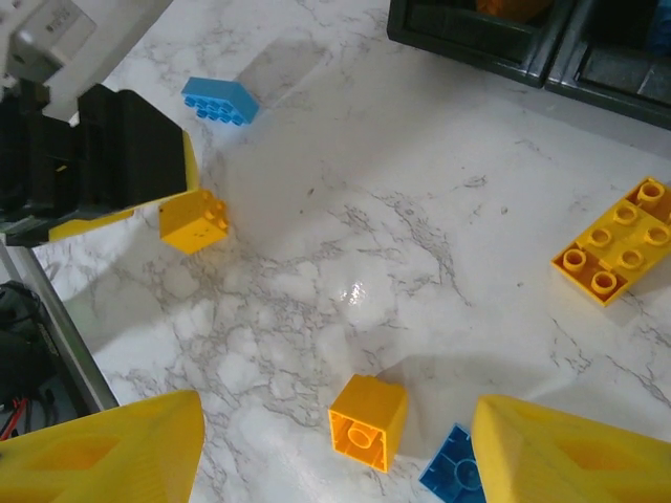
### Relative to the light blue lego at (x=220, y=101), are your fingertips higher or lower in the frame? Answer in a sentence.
The fingertips are lower in the frame.

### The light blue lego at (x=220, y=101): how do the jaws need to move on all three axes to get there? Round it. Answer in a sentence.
Seen from the gripper's frame, the fingertips reach the light blue lego at (x=220, y=101) by moving 0.10 m to the left, 0.05 m up and 0.30 m forward.

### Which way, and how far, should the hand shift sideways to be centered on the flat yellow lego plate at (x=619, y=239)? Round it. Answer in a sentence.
Laterally, the flat yellow lego plate at (x=619, y=239) lies away from the gripper tips by 0.13 m to the right.

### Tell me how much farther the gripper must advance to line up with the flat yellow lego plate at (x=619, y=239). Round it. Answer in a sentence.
In the gripper's forward direction, the gap from the tips to the flat yellow lego plate at (x=619, y=239) measures 0.11 m.

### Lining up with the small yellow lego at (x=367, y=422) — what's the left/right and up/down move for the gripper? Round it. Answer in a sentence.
You point straight at the small yellow lego at (x=367, y=422) after moving 0.01 m to the right and 0.08 m down.

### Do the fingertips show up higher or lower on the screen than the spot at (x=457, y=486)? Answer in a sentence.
In the picture, the fingertips appear higher than the spot at (x=457, y=486).

